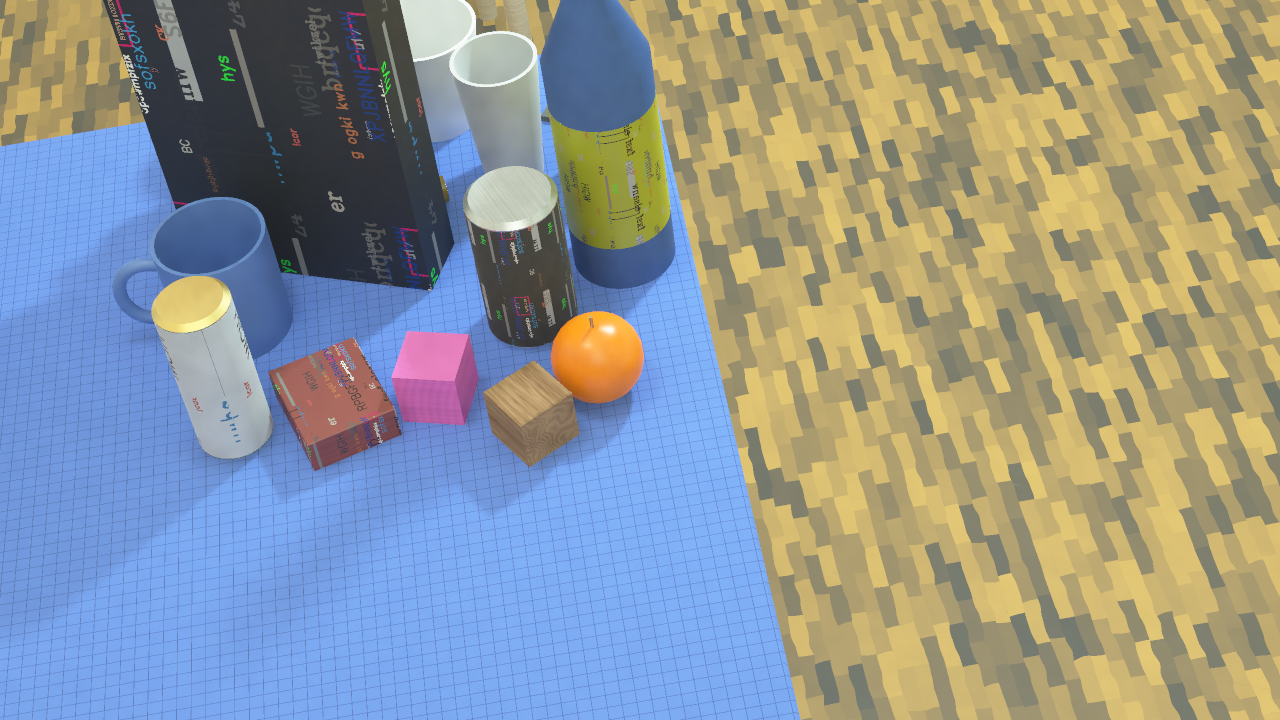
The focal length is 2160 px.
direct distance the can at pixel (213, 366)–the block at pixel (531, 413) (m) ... 0.2
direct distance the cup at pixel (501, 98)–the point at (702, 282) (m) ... 1.2
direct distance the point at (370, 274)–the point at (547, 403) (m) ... 0.2
